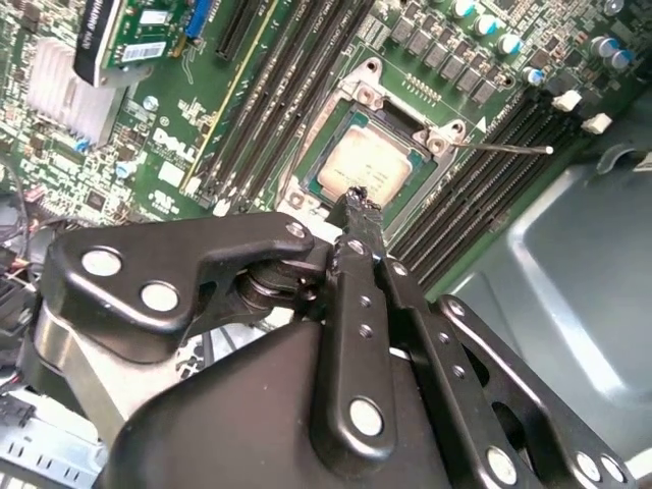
Prompt: Is the cpu @ column 359, row 164 farther from the camera than the spot at pixel column 60, row 261, or is it the other way around?
Response: The cpu @ column 359, row 164.

Prompt: Is the spot at pixel column 175, row 385 farther from the camera than the spot at pixel column 53, row 15, or is it the other way around?
Response: The spot at pixel column 53, row 15.

Prompt: Is the spot at pixel column 443, row 231 farther from the camera than the spot at pixel column 602, row 468, or is it the other way around?
Response: The spot at pixel column 443, row 231.

Prompt: How far is the cpu @ column 359, row 164 located from the spot at pixel column 602, row 468 (centimetres)? A rough figure will do. Write numbers in words.
Response: Seventeen centimetres.

Prompt: Compute the depth of the spot at pixel column 138, row 322 in camera coordinates. Use centimetres. A rough figure will do. Write numbers in words.
Response: Six centimetres.

Prompt: In this picture, how far from the camera is the spot at pixel column 187, row 288 (centimetres)? A rough figure will do. Write numbers in words.
Response: Seven centimetres.

Prompt: Distance from the spot at pixel column 175, row 385 to the spot at pixel column 60, row 261 (centimetres)? A rough figure will do. Write numbers in words.
Response: Three centimetres.

